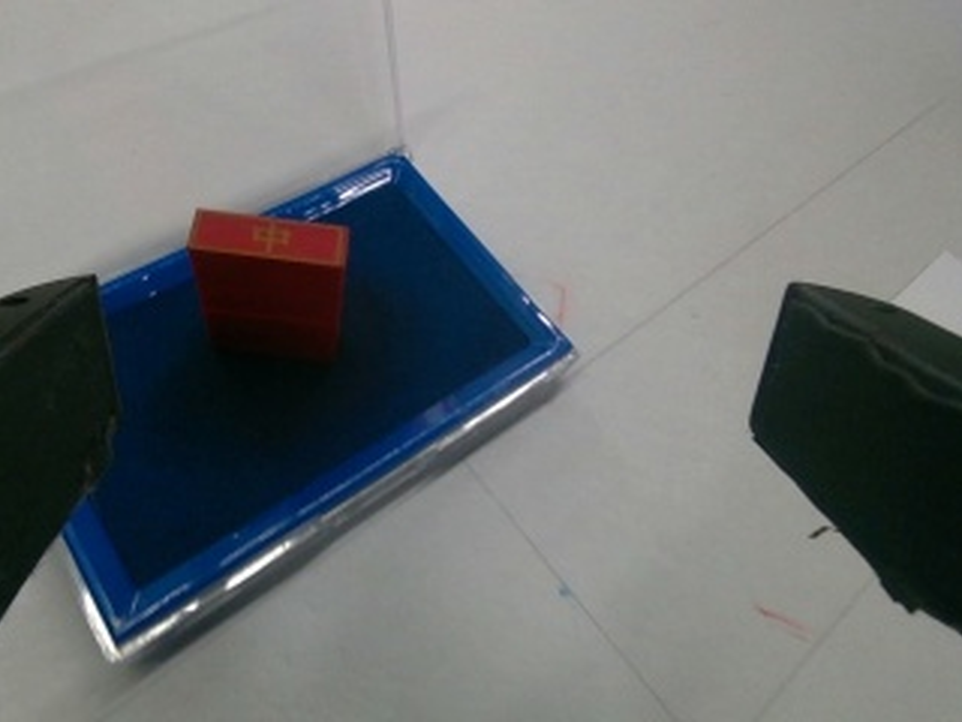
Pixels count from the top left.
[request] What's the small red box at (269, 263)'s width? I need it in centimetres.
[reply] 3.1
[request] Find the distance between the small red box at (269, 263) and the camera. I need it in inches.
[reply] 5.3
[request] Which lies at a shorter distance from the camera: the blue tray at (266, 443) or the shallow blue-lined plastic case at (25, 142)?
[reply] blue tray
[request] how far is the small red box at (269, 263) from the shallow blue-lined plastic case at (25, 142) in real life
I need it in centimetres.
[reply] 13.2
